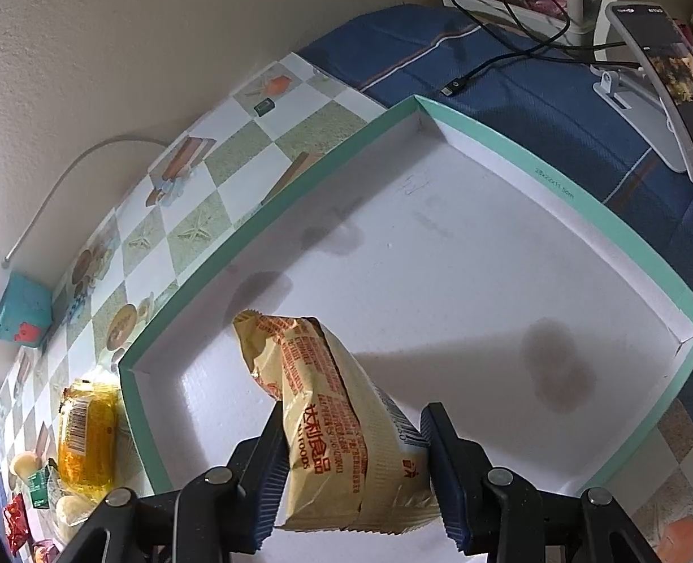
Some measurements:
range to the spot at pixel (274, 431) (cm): 9.3
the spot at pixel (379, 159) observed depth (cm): 22.8
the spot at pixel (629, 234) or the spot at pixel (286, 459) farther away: spot at pixel (629, 234)
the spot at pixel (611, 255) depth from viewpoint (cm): 14.8
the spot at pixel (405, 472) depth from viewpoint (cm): 8.8
